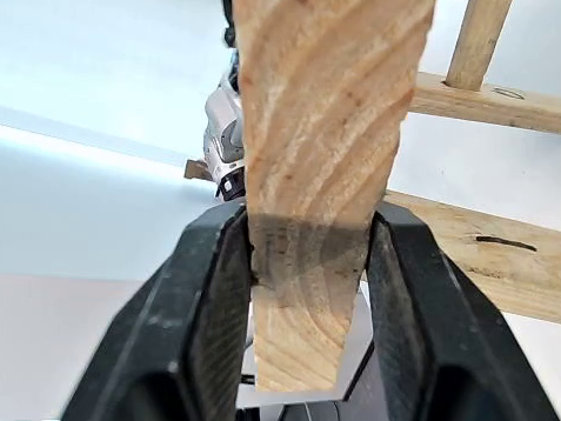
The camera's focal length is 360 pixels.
So is the crossbar at column 485, row 101 further from the camera than 10 centimeters, would you say?
a) Yes b) No
Answer:
a)
In terms of distance from the camera, by what margin does the surface at column 275, row 299 exceed the surface at column 288, row 62?
a) 3.4 centimeters b) 0.7 centimeters c) 1.5 centimeters d) 0.3 centimeters
Answer:
a)
distance from camera to the surface at column 387, row 224?
a) 2.5 centimeters b) 7.8 centimeters c) 4.4 centimeters
Answer:
b)
